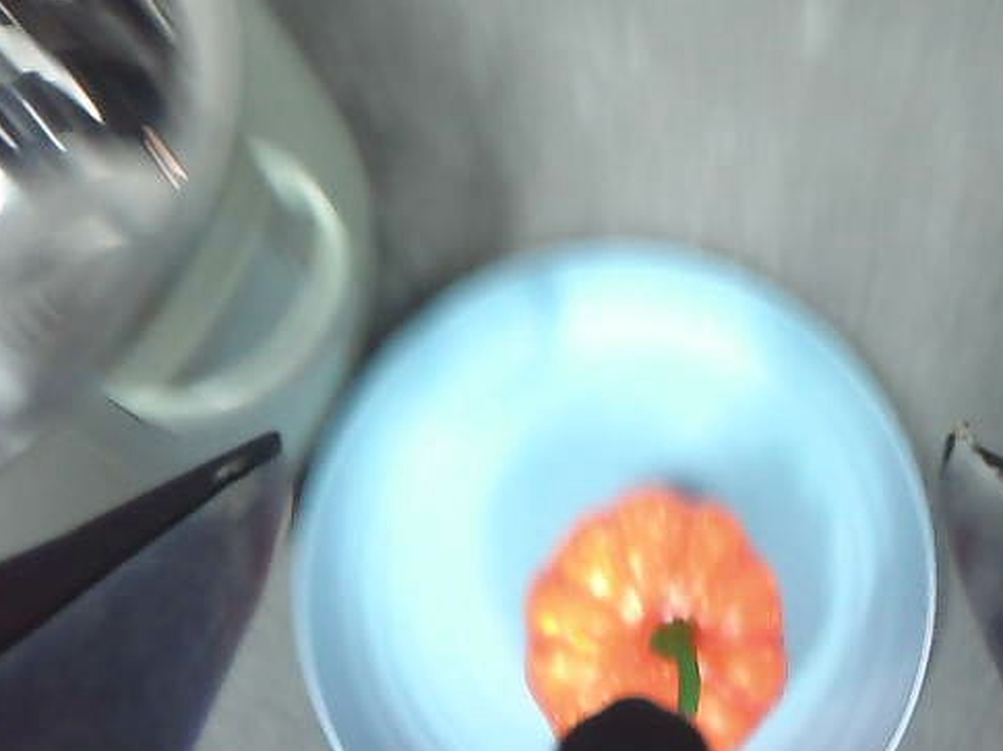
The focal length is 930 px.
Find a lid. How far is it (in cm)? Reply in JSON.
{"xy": [89, 58], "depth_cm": 34.5}
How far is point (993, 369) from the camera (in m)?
0.338
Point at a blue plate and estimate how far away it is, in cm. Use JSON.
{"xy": [575, 375], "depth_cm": 34.3}
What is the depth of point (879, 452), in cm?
31.0
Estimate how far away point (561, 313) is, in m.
0.344
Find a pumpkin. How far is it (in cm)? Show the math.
Location: (654, 607)
Edges: (530, 599), (782, 636)
Size in the image = sqrt((782 - 530)^2 + (636 - 599)^2) = 255 px
Physical size ≈ 7.1 cm
Distance = focal length * physical size / size in the image = 930 * 7.1 / 255 = 25.9 cm
